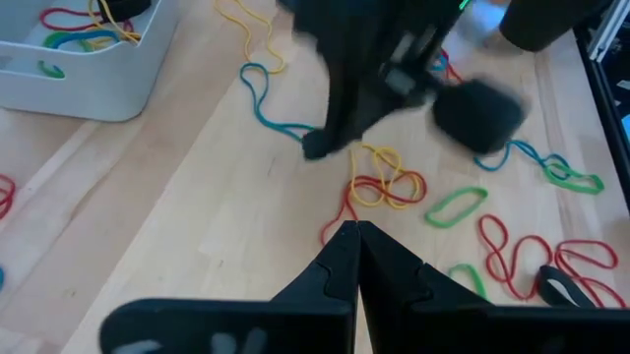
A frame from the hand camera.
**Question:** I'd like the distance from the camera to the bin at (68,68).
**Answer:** 0.227 metres

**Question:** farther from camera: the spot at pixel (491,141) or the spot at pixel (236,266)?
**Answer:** the spot at pixel (236,266)

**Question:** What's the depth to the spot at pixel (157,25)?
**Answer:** 0.291 metres

